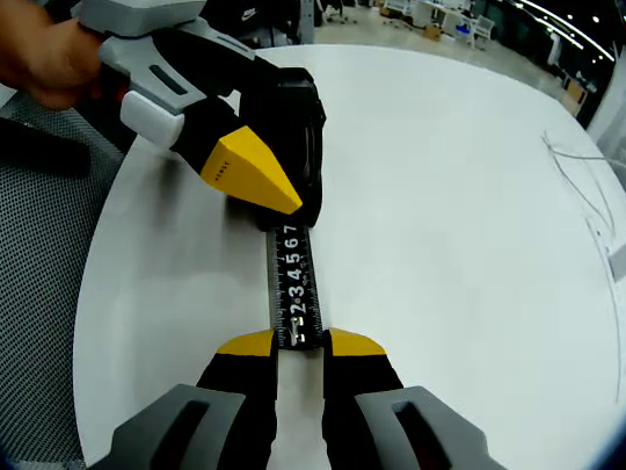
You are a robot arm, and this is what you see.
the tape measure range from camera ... 5 inches
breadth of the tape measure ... 1 inch
